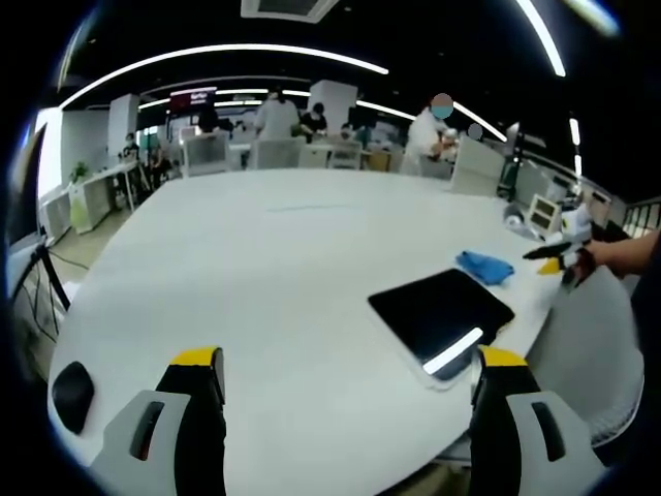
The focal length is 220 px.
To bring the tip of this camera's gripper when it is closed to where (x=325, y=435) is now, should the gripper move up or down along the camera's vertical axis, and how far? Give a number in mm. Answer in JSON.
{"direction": "down", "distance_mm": 106}

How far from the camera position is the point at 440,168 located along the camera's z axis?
158.8 centimetres

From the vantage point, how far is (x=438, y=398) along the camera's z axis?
6.80 inches

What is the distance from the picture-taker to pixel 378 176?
124.5cm

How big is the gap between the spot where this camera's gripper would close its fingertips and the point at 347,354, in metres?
0.113

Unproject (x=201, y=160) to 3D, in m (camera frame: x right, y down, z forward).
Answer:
(-1.325, -0.858, 1.641)

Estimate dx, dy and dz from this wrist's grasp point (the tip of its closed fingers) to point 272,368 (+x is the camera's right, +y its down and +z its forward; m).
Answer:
(-0.067, 0.067, 0.066)

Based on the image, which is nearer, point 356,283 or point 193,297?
point 193,297

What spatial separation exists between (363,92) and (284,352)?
475.1 centimetres

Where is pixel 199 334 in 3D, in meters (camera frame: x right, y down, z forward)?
(-0.166, 0.097, 0.204)

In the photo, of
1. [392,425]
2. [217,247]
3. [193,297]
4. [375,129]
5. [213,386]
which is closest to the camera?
[213,386]

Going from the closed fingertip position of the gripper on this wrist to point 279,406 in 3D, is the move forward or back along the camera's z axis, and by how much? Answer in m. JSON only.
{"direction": "forward", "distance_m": 0.031}

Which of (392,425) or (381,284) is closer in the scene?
(392,425)

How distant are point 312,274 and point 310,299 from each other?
5.8 cm

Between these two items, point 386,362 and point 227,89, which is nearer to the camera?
point 386,362

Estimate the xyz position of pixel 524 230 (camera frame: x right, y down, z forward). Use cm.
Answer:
(80.6, -9.0, 71.7)

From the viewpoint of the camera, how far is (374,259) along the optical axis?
398 millimetres

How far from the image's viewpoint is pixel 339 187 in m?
0.857

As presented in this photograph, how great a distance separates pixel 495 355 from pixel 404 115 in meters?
4.860

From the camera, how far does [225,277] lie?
299 mm

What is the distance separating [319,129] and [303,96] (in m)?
0.954

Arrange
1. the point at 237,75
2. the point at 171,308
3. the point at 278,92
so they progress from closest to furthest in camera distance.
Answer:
the point at 171,308 < the point at 278,92 < the point at 237,75

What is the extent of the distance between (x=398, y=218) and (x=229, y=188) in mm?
602

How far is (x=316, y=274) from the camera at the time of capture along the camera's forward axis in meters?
0.340

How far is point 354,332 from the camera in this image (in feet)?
0.815

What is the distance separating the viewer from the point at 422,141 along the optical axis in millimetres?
1459

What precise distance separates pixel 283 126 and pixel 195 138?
1.073 metres
